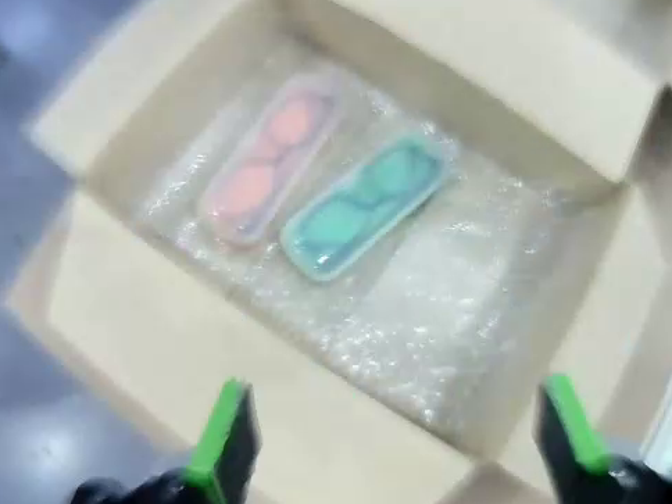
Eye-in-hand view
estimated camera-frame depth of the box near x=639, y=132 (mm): 420
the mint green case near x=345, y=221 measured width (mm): 64
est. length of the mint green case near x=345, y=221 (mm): 171
